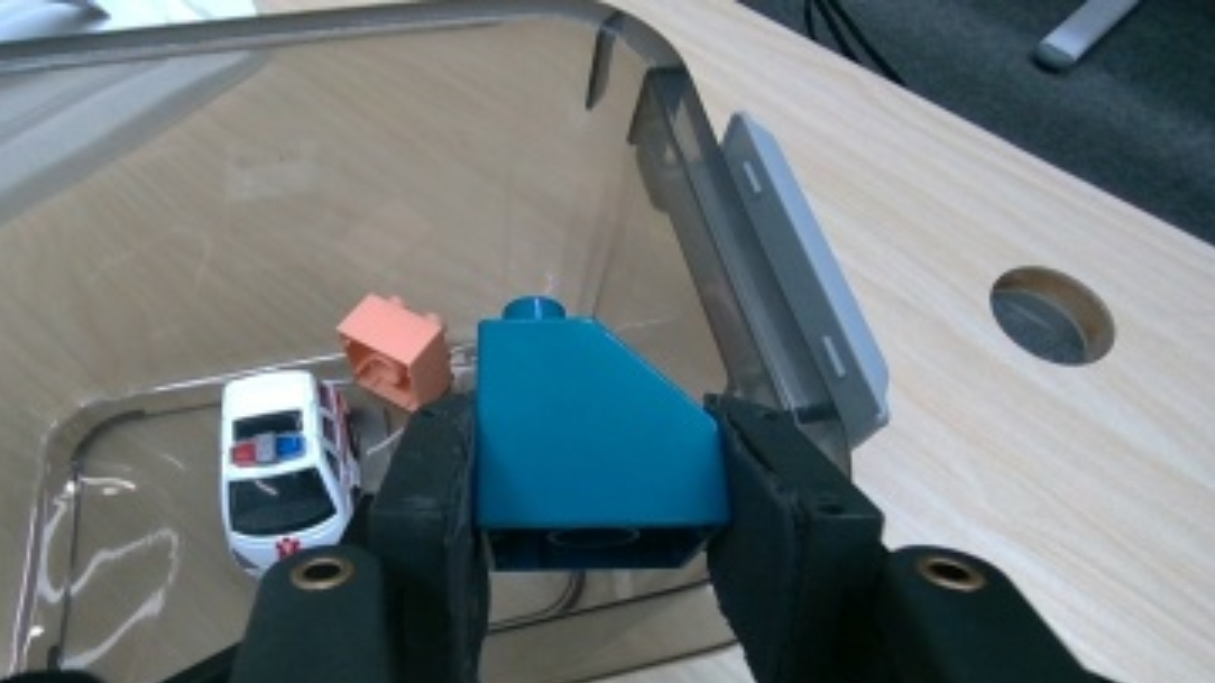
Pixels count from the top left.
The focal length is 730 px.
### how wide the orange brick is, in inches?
1.7 in

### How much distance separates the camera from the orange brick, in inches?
9.7 in

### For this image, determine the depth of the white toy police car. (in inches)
8.6 in

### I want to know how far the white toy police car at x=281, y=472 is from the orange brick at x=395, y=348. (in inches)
2.3 in

